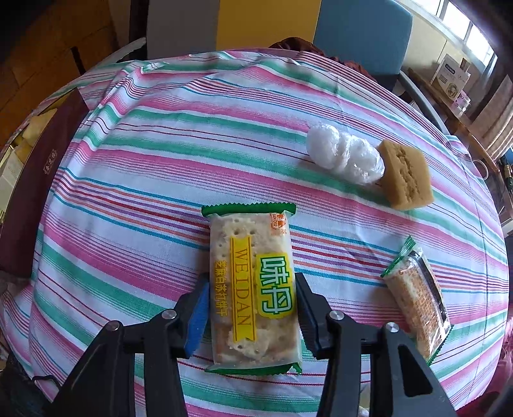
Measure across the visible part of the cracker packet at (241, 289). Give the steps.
Physical size ≈ 4.6 cm
Edges: (210, 290), (295, 288)
Size in pixels = √((295 - 210)² + (290 - 288)²) = 85 px
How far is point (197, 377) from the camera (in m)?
0.094
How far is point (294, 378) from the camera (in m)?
0.098
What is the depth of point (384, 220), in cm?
15.2
